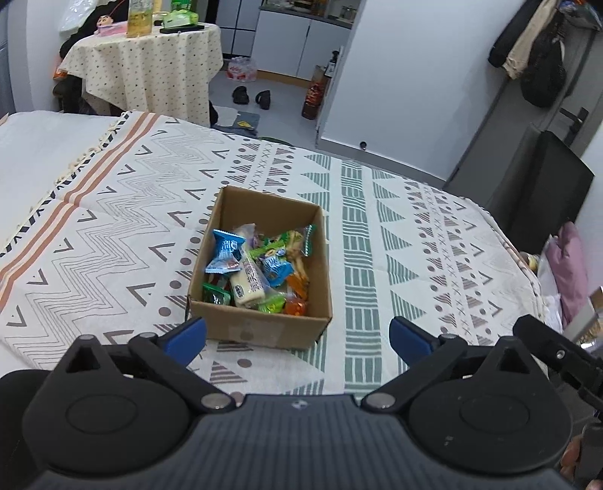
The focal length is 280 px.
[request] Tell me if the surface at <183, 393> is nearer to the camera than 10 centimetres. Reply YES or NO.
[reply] YES.
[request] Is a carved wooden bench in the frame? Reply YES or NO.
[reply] NO.
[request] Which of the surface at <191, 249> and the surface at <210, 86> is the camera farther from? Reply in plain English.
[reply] That would be the surface at <210, 86>.
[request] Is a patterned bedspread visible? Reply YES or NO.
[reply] YES.
